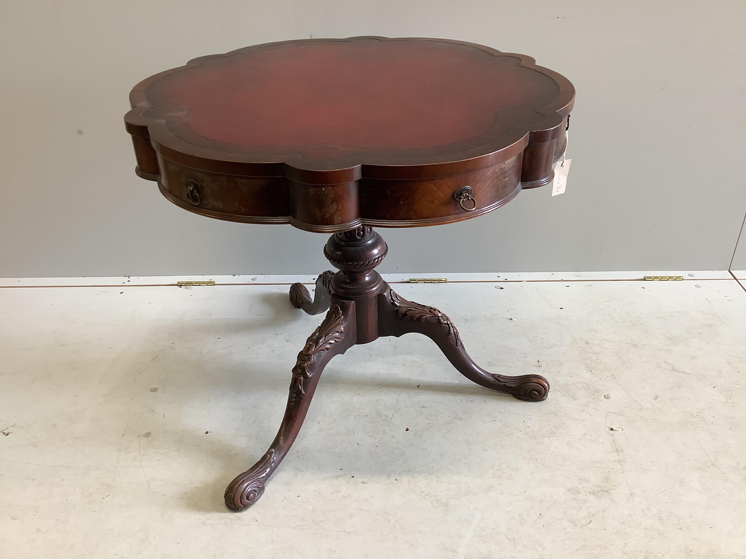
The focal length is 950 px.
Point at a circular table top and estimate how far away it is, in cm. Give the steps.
Position in the image: (349, 108)
Opposite edges: (125, 119), (573, 101)
Apparent span = sqrt((573 - 125)^2 + (119 - 101)^2) = 448 px
Actual span: about 90.8 cm
Distance = focal length * actual span / apparent span = 950 * 90.8 / 448 = 192.5 cm
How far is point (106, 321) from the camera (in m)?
2.696
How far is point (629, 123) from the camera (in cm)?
259.3
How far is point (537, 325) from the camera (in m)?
2.629
